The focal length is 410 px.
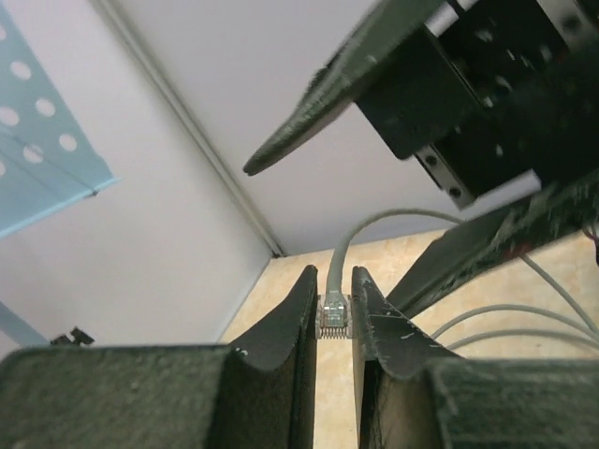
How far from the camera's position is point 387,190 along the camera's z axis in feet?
2.789

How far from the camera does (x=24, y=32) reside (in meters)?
0.728

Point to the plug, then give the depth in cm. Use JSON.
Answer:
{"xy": [333, 317], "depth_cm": 12.5}

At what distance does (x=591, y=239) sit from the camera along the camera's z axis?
575mm

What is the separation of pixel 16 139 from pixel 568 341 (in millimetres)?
676

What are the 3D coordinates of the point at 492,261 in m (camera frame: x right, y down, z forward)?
(0.071, 0.014, 0.142)

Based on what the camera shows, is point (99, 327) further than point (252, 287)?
No

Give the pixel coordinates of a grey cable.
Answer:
(372,221)

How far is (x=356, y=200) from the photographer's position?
901 millimetres

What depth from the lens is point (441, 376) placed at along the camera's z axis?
36 mm

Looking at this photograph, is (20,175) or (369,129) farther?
(369,129)

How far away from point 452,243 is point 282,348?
11.1 cm

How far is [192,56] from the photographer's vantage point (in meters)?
0.848

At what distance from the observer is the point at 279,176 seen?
0.952m

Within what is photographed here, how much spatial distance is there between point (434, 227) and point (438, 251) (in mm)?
671

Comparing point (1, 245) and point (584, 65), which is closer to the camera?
point (584, 65)

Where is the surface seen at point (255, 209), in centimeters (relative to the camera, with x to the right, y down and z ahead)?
(-10.8, -3.9, 104.7)

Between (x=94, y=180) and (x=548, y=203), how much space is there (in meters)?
0.504

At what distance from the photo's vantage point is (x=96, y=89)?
80.9 cm
